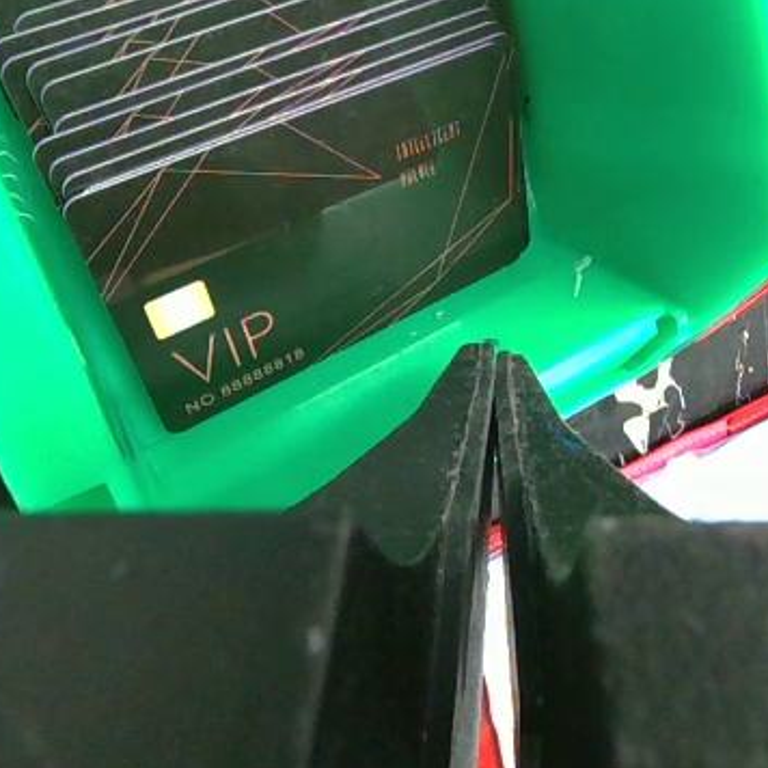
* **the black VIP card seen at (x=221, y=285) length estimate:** 8.8 centimetres
